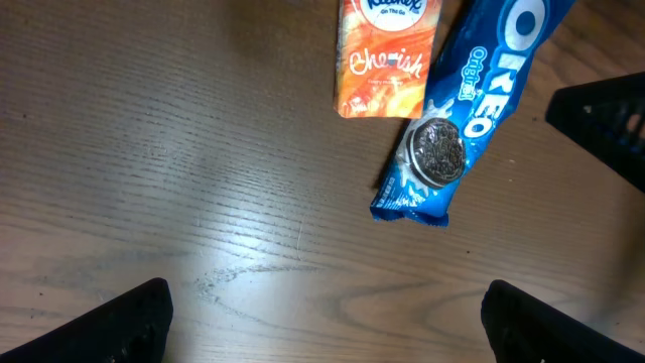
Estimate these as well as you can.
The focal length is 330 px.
- farther item, the point at (350, 95) vs the point at (147, 277): The point at (147, 277)
- farther item, the point at (411, 161) vs the point at (500, 258): The point at (500, 258)
- farther item, the point at (375, 277) vs the point at (608, 315): The point at (608, 315)
- the point at (470, 87) camera distance: 192 mm
- the point at (470, 87) / the point at (608, 315) distance: 401 mm
